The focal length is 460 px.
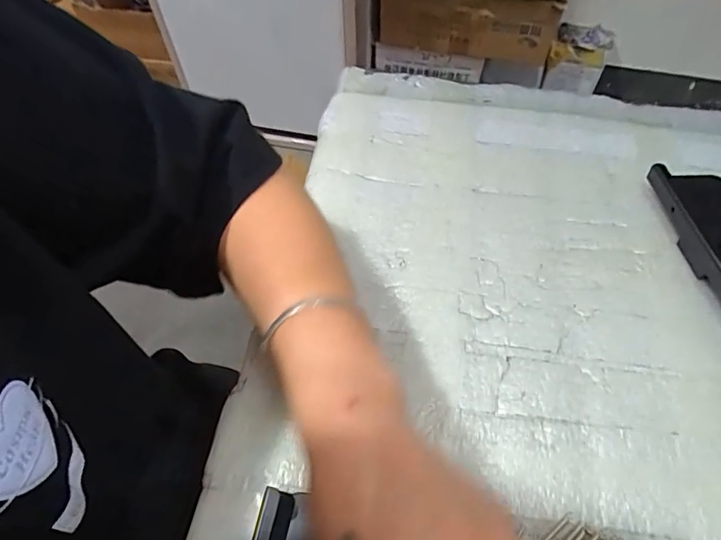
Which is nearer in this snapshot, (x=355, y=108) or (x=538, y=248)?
(x=538, y=248)

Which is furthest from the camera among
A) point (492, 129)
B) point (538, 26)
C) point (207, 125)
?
point (538, 26)

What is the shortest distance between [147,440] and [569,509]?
29.2 cm

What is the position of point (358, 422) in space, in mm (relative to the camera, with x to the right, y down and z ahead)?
(-1, 61, 181)

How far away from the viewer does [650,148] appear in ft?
1.45

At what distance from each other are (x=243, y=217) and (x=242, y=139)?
48 millimetres

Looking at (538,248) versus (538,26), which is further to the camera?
(538,26)

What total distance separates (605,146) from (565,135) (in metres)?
0.04

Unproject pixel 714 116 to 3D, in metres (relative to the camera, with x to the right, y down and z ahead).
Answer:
(0.368, -0.158, 0.468)

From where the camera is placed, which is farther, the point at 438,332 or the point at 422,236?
the point at 422,236

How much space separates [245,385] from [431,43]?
1548 mm

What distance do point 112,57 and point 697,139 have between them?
1.655 ft

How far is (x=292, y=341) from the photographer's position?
8.17 inches

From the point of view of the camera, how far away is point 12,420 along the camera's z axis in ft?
0.63

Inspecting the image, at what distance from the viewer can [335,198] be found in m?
0.40

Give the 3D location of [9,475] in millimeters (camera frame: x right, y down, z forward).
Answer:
(-135, 80, 184)

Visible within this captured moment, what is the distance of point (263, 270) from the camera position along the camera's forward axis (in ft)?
0.78

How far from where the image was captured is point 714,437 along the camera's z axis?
0.27 m

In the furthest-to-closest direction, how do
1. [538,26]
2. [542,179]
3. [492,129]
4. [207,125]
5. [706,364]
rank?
1. [538,26]
2. [492,129]
3. [542,179]
4. [706,364]
5. [207,125]

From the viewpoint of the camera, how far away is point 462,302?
335mm

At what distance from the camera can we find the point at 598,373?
0.990ft

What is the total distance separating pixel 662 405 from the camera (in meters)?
0.29

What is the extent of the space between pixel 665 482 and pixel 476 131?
330 millimetres
